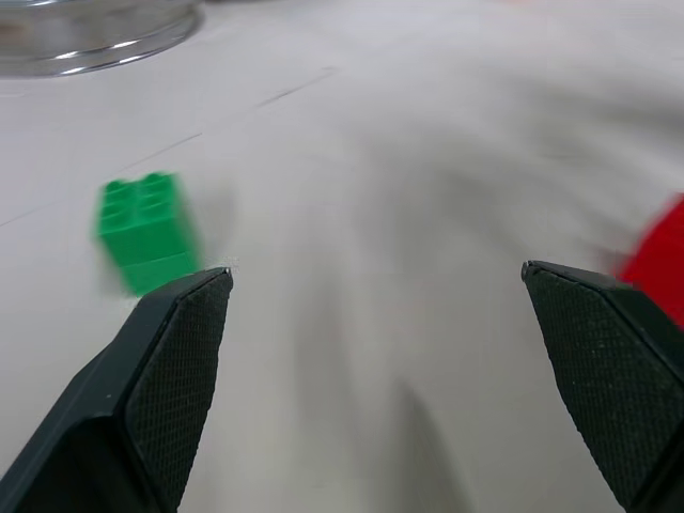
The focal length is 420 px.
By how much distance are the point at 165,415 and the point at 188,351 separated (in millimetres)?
12

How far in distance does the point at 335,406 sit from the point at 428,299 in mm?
59

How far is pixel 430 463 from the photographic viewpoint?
0.413 feet

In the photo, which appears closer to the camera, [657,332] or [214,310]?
[657,332]

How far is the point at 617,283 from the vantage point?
0.077m

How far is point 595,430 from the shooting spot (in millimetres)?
74

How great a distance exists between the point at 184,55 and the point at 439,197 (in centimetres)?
29.3

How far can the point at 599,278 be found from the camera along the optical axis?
8.1 cm

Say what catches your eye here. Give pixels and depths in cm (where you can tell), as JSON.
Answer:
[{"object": "red cube", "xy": [658, 267]}, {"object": "green cube", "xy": [148, 230], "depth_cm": 15.7}]

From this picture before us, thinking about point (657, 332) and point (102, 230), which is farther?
point (102, 230)

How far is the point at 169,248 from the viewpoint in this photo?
165 mm

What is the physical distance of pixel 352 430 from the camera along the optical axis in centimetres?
13.5

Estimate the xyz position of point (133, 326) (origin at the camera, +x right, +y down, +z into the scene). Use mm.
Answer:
(-34, 11, 68)

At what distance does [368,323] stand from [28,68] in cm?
37.8

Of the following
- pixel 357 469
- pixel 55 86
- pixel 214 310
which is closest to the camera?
pixel 214 310

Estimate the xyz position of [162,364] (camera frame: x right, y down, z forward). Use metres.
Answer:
(-0.027, 0.016, 0.064)

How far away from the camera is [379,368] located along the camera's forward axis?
150mm

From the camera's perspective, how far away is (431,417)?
13.6 cm
